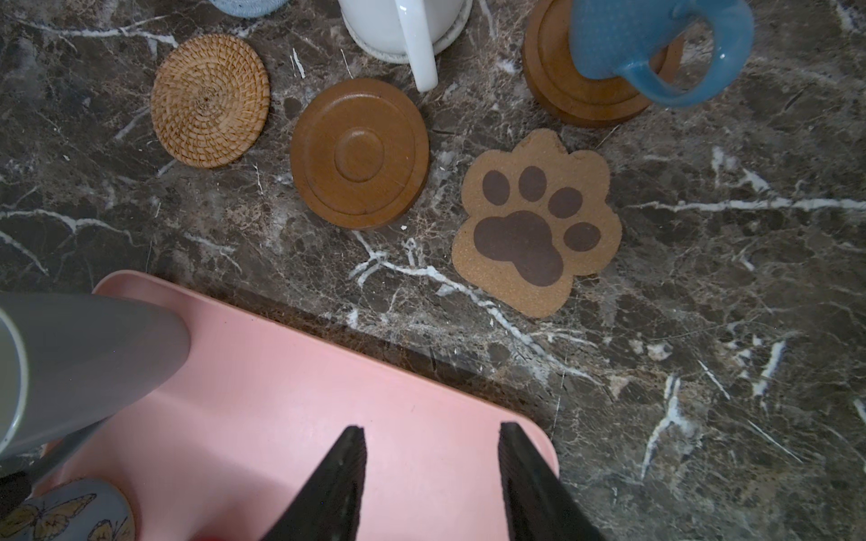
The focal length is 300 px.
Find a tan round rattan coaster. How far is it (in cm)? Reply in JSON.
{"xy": [210, 101], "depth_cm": 25.2}
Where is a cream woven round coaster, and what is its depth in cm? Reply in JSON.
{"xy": [450, 41], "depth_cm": 23.3}
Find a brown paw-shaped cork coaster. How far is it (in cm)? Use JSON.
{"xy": [537, 221], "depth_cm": 21.9}
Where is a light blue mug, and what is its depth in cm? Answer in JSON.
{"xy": [622, 37], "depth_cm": 16.9}
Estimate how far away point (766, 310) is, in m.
0.207
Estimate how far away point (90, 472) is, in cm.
24.8
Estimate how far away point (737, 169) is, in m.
0.213
